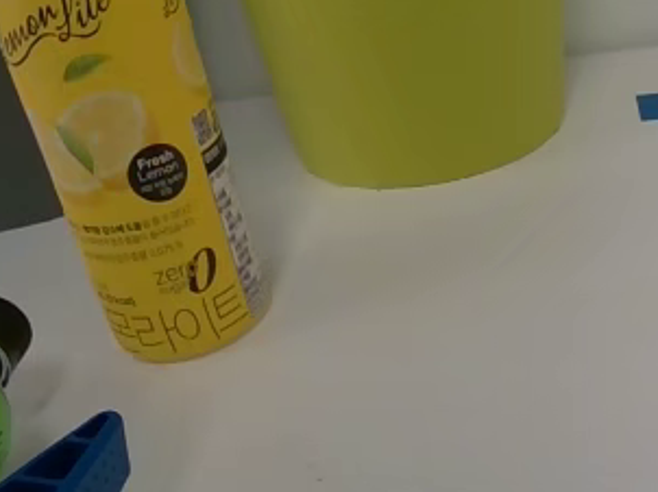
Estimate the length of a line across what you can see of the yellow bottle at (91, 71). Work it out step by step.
Real size ~ 6.0 cm
Opposite edges: (20, 97), (192, 35)
Size in the image = sqrt((192 - 20)**2 + (97 - 35)**2) = 183 px
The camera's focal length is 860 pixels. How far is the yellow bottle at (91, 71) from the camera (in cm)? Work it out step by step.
Depth = focal length * real size / size in the image = 860 * 6.0 / 183 = 28.2 cm
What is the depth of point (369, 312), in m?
0.344
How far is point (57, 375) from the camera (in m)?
0.338
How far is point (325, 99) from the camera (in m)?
0.425
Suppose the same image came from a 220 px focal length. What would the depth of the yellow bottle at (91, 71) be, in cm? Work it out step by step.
Depth = focal length * real size / size in the image = 220 * 6.0 / 183 = 7.2 cm
